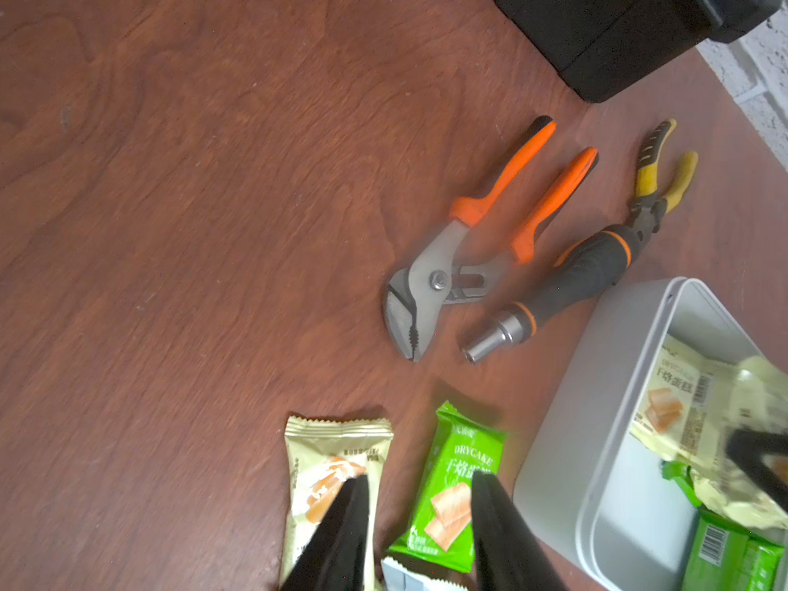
If the robot exchanged the positions of the pale yellow packet at [335, 452] and the green packet at [467, 450], would the pale yellow packet at [335, 452] appear on the left or right of the green packet at [467, 450]? right
From the camera's view, if the gripper moved a little leftward, would the space between it and the pale yellow packet at [335, 452] get smaller or larger? smaller
If x were measured rightward from the left edge, which of the storage box at [597, 503] and the image centre would have the higher x, the centre or the object? the object
